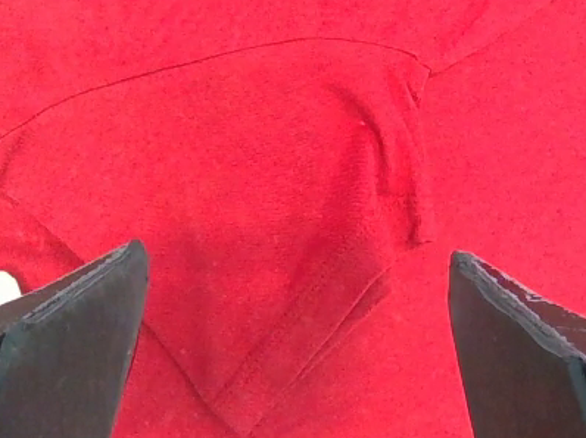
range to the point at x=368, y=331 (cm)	31.1
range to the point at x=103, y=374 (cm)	12.3
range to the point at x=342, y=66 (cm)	29.4
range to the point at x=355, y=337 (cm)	30.9
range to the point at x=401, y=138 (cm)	30.5
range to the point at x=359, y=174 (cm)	29.6
